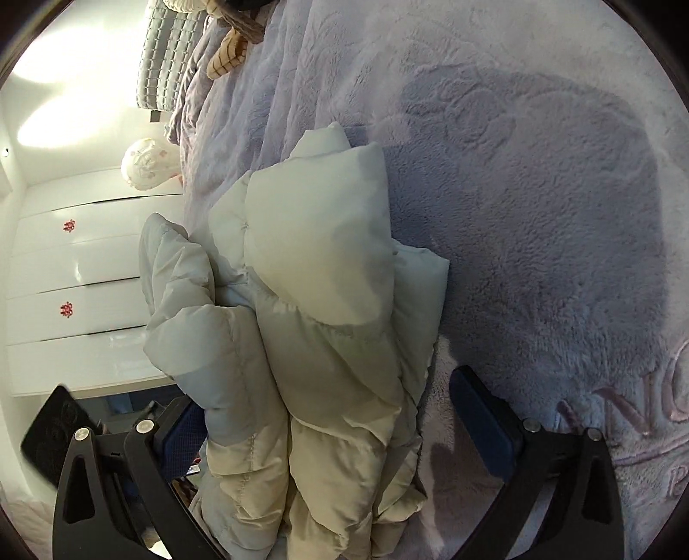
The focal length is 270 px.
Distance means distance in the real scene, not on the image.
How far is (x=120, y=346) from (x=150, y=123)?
5.578 ft

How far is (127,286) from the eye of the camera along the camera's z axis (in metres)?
1.499

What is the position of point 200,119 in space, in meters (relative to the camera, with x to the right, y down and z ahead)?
(-0.560, -0.705, 0.798)

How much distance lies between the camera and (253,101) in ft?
0.842

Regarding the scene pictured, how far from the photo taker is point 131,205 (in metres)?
1.612

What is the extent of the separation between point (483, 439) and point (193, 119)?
4.294ft

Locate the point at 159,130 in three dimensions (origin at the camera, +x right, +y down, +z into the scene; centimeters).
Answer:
(-141.0, -128.6, 144.0)

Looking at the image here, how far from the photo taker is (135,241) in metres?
1.600

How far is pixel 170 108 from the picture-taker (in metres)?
1.100

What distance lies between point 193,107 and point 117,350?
1.608m

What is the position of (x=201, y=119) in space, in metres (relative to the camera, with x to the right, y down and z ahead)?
(-0.544, -0.690, 0.786)

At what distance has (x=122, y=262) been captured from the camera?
59.22 inches

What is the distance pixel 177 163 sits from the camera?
1.620 meters

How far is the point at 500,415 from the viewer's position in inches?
2.59

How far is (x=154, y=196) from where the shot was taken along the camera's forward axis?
174.6cm
